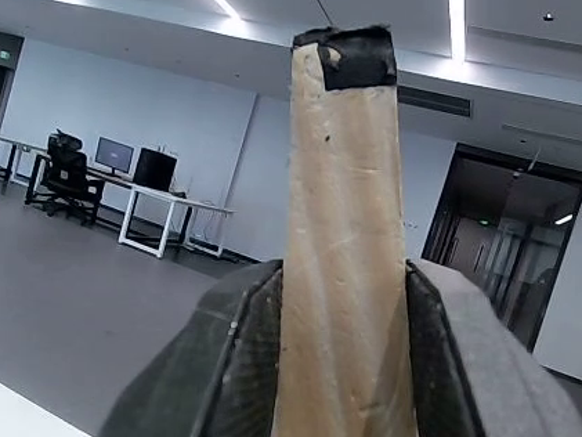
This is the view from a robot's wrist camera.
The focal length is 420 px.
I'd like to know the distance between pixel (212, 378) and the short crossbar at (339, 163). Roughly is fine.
5 cm.

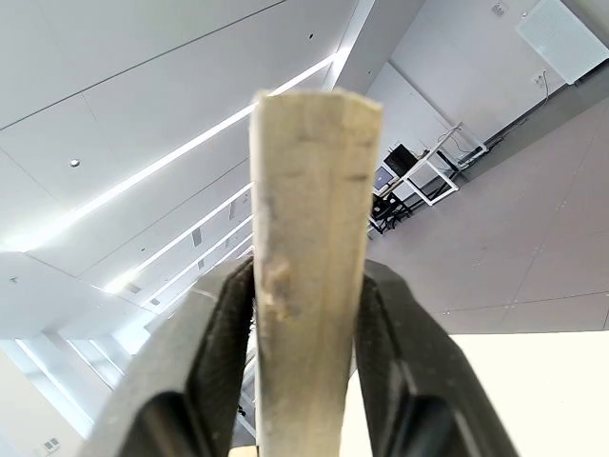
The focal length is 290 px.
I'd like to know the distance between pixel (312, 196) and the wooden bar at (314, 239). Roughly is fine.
1 cm.

